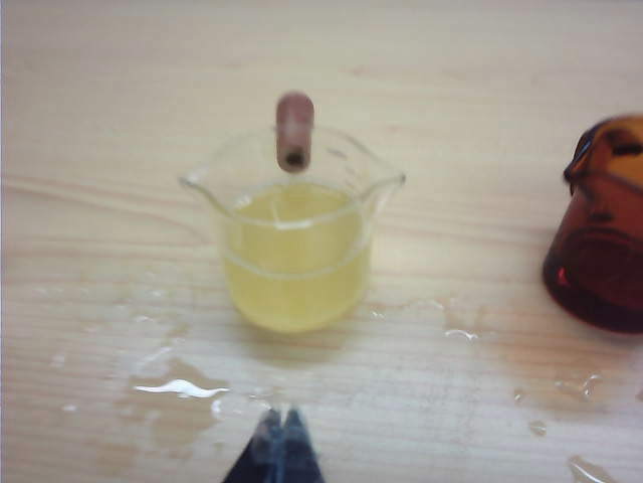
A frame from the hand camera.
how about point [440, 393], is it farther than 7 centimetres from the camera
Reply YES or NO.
YES

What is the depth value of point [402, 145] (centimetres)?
27.0

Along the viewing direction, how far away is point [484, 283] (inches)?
7.5

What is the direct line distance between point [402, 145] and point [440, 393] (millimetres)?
158

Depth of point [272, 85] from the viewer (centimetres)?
32.9

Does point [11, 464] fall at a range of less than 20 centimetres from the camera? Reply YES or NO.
YES

